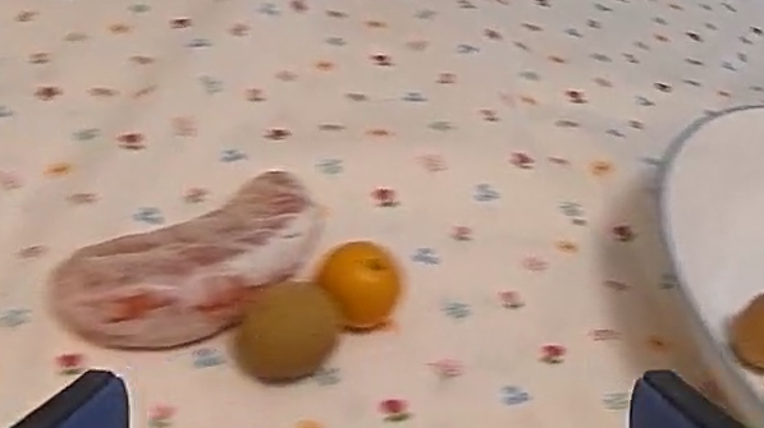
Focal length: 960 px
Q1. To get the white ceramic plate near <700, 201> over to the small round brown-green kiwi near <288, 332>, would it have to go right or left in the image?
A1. left

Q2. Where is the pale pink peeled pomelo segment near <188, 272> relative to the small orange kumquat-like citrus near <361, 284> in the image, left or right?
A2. left

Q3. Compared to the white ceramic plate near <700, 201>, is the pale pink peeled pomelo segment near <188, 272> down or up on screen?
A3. down

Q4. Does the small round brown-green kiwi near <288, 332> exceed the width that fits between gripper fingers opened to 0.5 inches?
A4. Yes.

